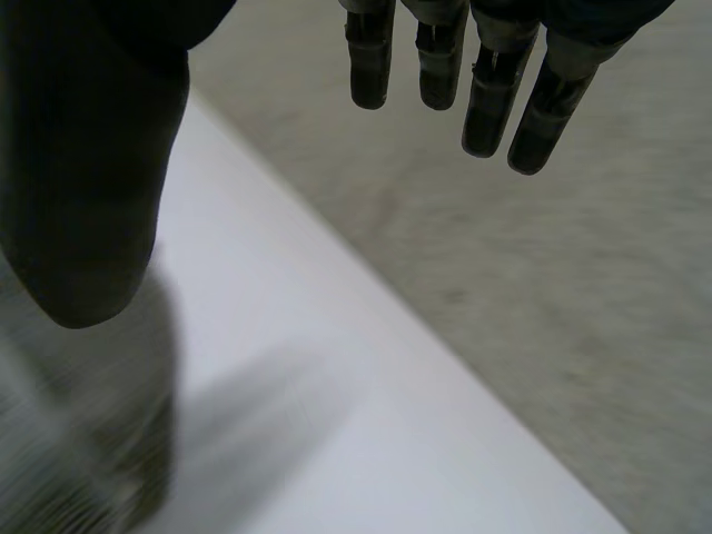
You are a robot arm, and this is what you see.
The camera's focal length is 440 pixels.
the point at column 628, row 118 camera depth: 0.551m
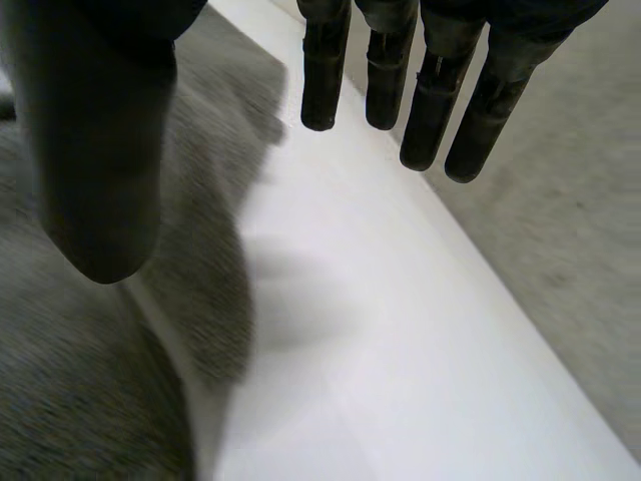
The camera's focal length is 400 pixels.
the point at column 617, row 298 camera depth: 0.573m
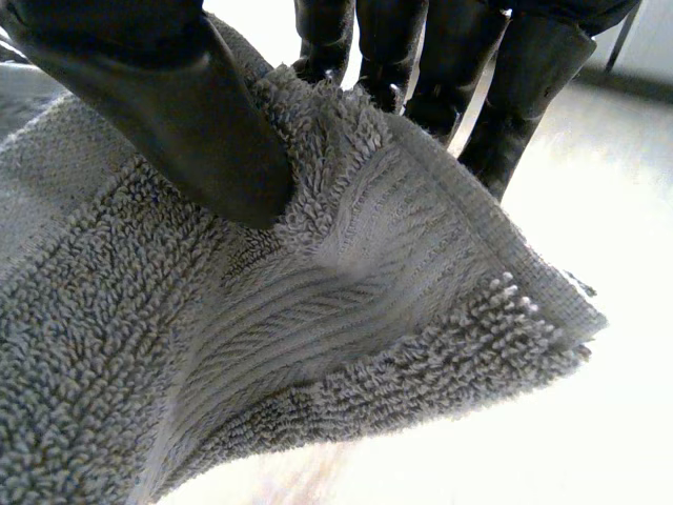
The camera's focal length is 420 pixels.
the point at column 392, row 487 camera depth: 0.563m
